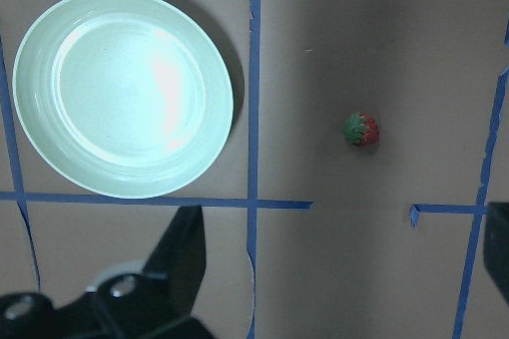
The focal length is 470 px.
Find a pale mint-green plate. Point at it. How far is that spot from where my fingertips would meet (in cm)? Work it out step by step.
Where the fingertips would meet: pixel (343, 216), depth ≈ 15.9 cm
Pale mint-green plate: pixel (122, 89), depth ≈ 44.1 cm
Ahead = object depth - fingertip depth = 44.1 - 15.9 = 28.2 cm
Right of the fingertips ≈ -18.7 cm
Down from the fingertips ≈ -5.1 cm
Straight-line distance = √(ahead² + right² + down²) = √(28.2² + (-18.7)² + (-5.1)²) = 34.2 cm
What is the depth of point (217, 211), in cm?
48.8
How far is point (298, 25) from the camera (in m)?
0.43
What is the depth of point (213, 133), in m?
0.45
